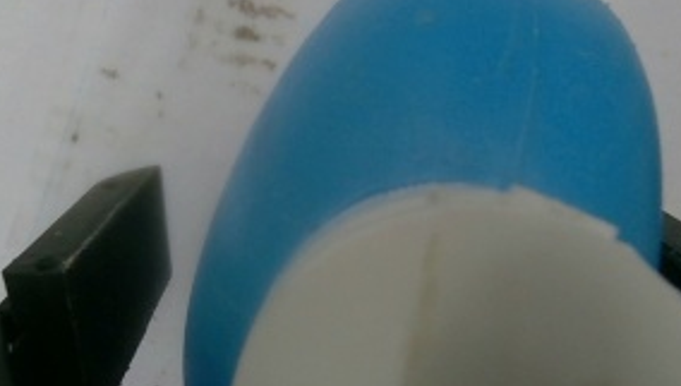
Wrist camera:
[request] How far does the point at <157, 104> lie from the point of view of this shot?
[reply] About 215 mm.
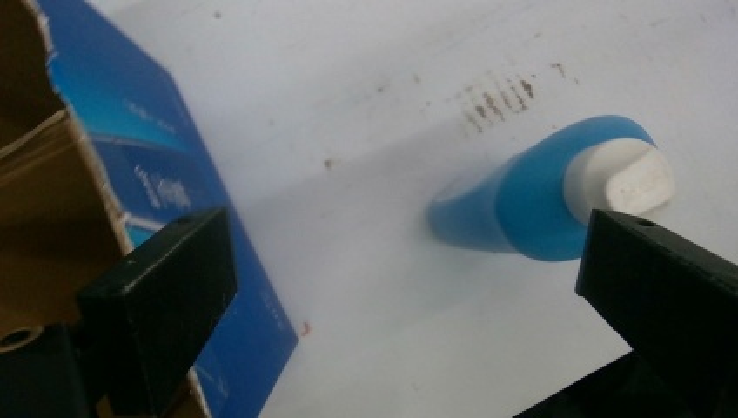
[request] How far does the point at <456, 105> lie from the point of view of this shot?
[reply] About 317 mm.
